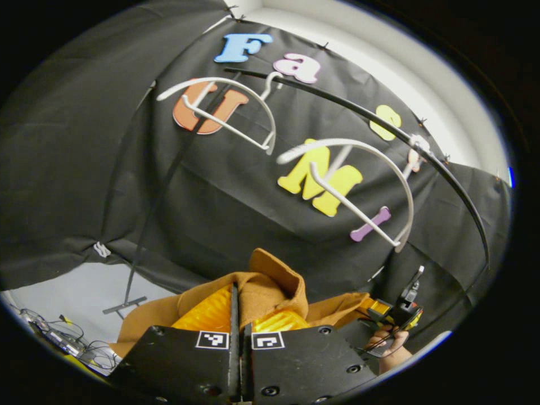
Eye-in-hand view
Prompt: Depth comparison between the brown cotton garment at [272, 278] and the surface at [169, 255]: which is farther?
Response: For the brown cotton garment at [272, 278] versus the surface at [169, 255], the deeper object is the surface at [169, 255].

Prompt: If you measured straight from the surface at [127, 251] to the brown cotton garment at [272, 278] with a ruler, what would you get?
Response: The real-world distance between the surface at [127, 251] and the brown cotton garment at [272, 278] is approximately 46.6 in.

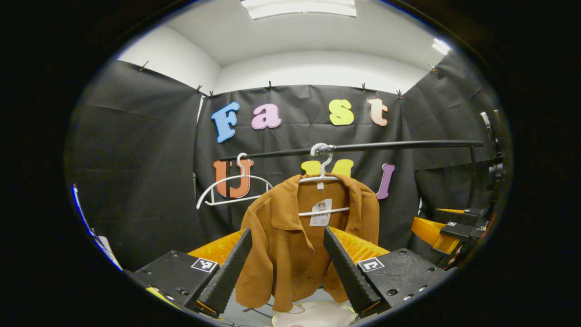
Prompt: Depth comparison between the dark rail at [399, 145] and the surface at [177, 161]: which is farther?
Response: For the dark rail at [399, 145] versus the surface at [177, 161], the deeper object is the surface at [177, 161].

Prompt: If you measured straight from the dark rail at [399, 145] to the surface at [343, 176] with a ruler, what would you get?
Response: The real-world distance between the dark rail at [399, 145] and the surface at [343, 176] is approximately 6.4 in.

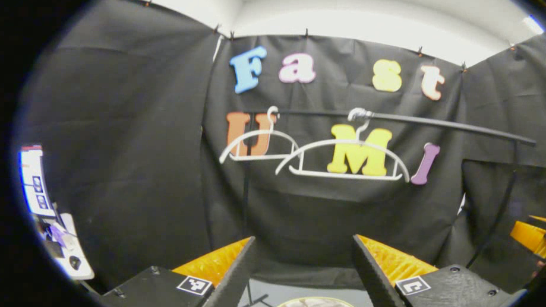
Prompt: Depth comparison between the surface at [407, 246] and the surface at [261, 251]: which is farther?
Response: For the surface at [407, 246] versus the surface at [261, 251], the deeper object is the surface at [261, 251].

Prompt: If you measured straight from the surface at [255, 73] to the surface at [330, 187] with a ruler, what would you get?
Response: The real-world distance between the surface at [255, 73] and the surface at [330, 187] is approximately 36.2 in.

